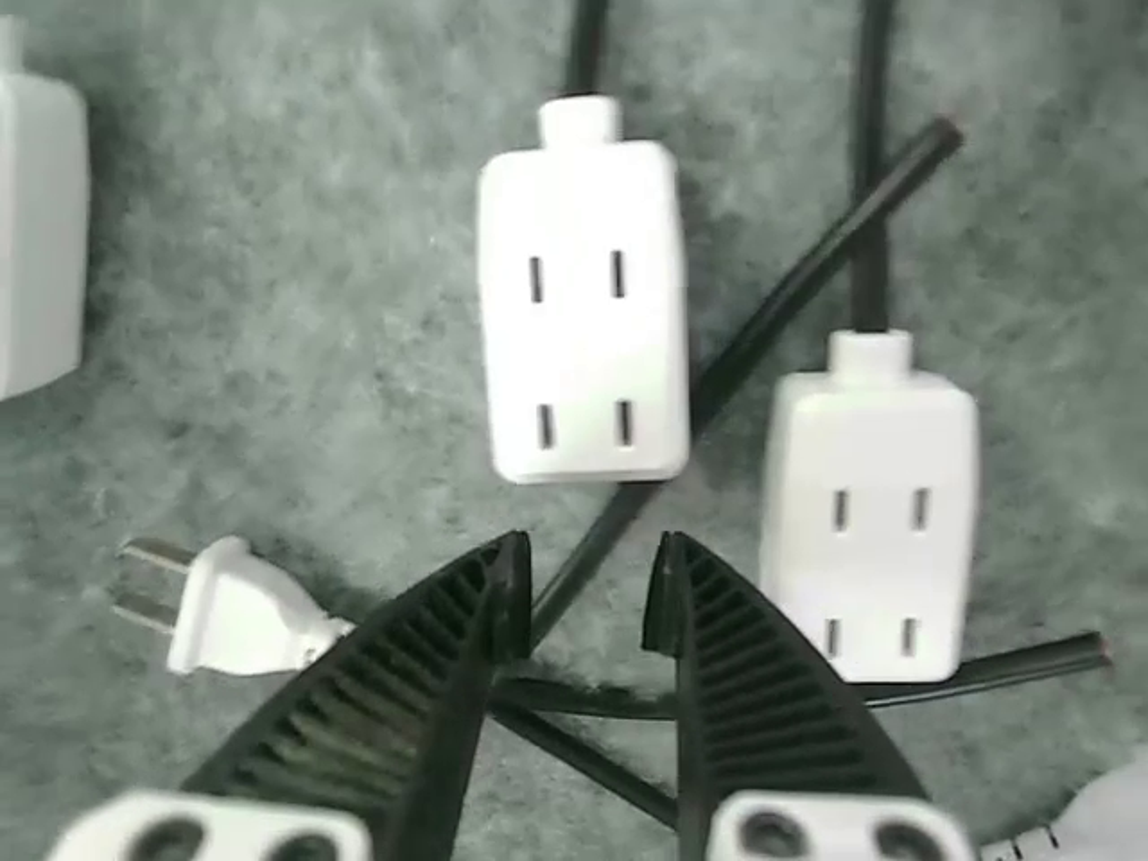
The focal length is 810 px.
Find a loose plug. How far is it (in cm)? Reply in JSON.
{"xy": [225, 601], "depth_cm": 16.1}
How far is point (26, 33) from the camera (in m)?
0.144
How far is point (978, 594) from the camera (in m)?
0.153
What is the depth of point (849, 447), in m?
0.140
